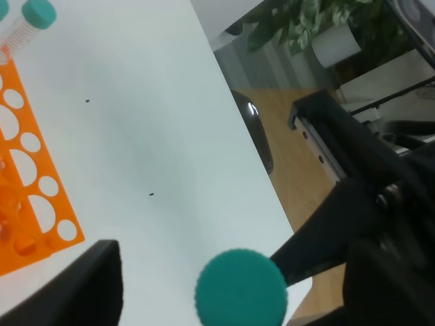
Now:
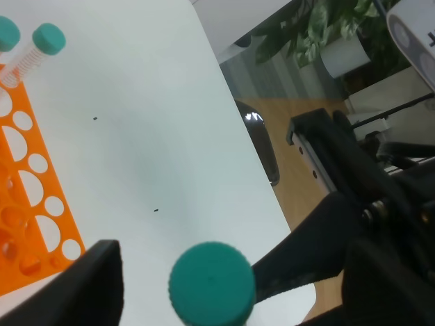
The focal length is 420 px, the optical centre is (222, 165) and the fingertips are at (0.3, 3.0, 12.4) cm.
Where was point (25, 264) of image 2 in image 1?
[20, 245]
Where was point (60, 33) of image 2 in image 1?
[50, 6]
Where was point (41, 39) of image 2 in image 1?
[30, 12]
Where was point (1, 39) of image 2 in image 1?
out of view
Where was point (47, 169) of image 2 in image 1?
[40, 148]
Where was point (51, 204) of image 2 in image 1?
[45, 184]
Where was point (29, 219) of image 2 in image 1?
[22, 200]
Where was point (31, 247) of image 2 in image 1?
[25, 228]
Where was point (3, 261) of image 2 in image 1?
out of view
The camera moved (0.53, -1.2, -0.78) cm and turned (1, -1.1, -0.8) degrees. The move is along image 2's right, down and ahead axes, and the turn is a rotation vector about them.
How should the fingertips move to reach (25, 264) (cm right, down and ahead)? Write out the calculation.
In image 1: (20, 245)
Lens distortion: small
Without the rotation = (20, 245) rotated by (-1, 1.1, 0.8) degrees = (28, 249)
Parallax in y = 249 − 264 = -15 px
Pixels from centre = 249 − 165 = 84 px
Depth = (focal length × move down − pixels from centre × move ahead) / parallax = (420 × (-1.2) − 84 × (-0.78)) / (-15) = (-504 − (-65.52)) / (-15) = -438.48 / (-15) = 29.2 cm
Right of the camera ≈ -13.5 cm
Down from the camera ≈ 6.8 cm
From the fingertips = (right, down, depth) − fingertips = (-13.5, 6.8, 29.2) − (0.3, 3.0, 12.4) = (-13.8, 3.8, 16.8) cm
Would the fingertips close on that exact spot? no
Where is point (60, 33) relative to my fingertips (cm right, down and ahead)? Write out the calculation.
In image 1: (50, 6)
Lens distortion: small
Without the rotation = (50, 6) rotated by (-1, 1.1, 0.8) degrees = (63, 13)
Parallax in y = 13 − 33 = -20 px
Pixels from centre = 13 − 165 = -152 px
Depth = (focal length × move down − pixels from centre × move ahead) / parallax = (420 × (-1.2) − (-152) × (-0.78)) / (-20) = (-504 − 118.56) / (-20) = -622.56 / (-20) = 31.1 cm
Right of the camera = (x − centre x) × depth / focal length = (60 − 222) × 31.1 / 420 = -12.0 cm
Down from the camera = (y − centre y) × depth / focal length = (33 − 165) × 31.1 / 420 = -9.8 cm
From the fingertips = (right, down, depth) − fingertips = (-12.0, -9.8, 31.1) − (0.3, 3.0, 12.4) = (-12.3, -12.8, 18.7) cm
Would the fingertips close on that exact spot? no
